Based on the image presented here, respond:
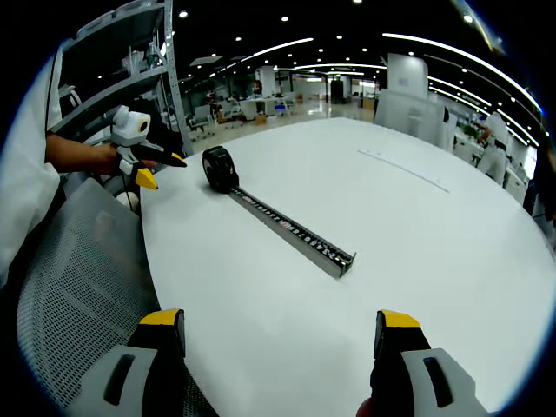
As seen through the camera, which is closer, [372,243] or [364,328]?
[364,328]

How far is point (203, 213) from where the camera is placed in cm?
30.6

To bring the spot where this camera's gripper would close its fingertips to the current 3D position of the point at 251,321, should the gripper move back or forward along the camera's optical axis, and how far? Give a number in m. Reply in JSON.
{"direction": "forward", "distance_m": 0.026}

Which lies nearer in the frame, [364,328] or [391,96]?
[364,328]

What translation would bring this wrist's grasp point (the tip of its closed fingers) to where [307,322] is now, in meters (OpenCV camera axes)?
(0.020, 0.031, 0.022)

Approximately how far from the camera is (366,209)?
0.850 feet

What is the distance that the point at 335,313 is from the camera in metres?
0.151

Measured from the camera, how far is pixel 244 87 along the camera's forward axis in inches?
191.31

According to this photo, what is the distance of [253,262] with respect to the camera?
0.206 meters

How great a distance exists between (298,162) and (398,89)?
4506mm

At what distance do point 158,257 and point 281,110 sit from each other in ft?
16.917

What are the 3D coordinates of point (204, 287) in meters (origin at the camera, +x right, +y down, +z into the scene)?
(-0.084, 0.074, 0.183)

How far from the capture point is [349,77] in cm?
432.4

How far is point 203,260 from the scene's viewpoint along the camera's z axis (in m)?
0.216

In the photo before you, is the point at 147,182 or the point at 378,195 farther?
the point at 378,195

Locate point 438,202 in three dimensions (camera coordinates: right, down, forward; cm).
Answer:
(29.8, -3.4, 25.2)

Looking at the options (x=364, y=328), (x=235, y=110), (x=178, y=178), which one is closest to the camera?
(x=364, y=328)

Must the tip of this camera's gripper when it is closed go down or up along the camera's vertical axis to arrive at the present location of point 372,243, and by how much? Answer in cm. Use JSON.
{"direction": "up", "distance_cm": 3.3}

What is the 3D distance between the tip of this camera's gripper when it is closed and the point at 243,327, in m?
0.058

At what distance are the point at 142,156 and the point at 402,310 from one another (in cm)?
49.2

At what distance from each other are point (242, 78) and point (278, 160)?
6318mm

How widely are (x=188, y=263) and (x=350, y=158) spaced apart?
1.372 feet

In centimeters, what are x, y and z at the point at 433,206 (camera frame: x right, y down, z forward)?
(27.7, -2.6, 24.7)

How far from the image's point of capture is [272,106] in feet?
14.012

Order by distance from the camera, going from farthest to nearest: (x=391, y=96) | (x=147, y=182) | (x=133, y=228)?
(x=391, y=96) → (x=133, y=228) → (x=147, y=182)

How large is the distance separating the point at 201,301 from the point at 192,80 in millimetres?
6466

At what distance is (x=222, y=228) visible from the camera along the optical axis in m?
0.263
